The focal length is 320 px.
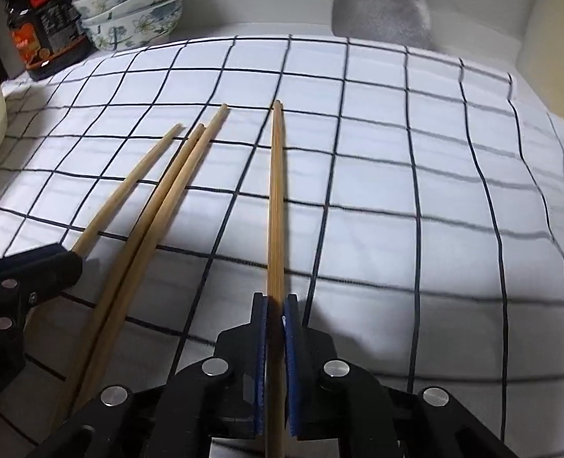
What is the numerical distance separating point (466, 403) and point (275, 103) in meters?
0.210

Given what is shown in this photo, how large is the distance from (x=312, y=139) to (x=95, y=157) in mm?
149

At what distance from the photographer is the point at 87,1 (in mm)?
205

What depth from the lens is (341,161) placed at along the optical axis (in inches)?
7.02

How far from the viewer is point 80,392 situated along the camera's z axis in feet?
0.346

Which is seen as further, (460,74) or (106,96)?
(106,96)

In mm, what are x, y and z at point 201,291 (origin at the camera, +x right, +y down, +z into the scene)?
(-35, 28, 136)

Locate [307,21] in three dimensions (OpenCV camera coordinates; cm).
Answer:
(3.1, -24.3, 31.7)

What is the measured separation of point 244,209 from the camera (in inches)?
6.34

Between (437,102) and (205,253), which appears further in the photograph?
(437,102)

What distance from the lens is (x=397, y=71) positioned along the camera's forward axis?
21.4 centimetres

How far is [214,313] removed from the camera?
0.130m

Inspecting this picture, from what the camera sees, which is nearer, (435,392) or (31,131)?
(435,392)

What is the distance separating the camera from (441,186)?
165mm

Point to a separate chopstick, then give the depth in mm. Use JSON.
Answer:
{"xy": [275, 190], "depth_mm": 165}

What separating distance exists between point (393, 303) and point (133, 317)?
115 millimetres

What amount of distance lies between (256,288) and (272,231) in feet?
0.094

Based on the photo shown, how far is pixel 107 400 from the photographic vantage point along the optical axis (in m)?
0.059
